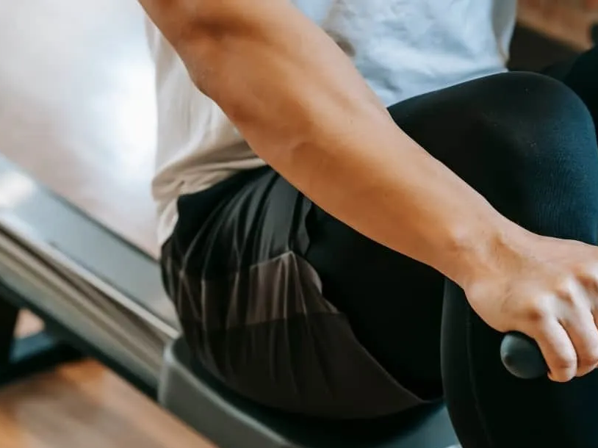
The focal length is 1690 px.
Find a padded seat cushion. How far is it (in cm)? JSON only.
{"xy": [298, 435], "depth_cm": 165.2}
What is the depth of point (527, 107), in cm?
141.0
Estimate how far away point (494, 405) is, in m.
1.371
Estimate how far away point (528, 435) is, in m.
1.376
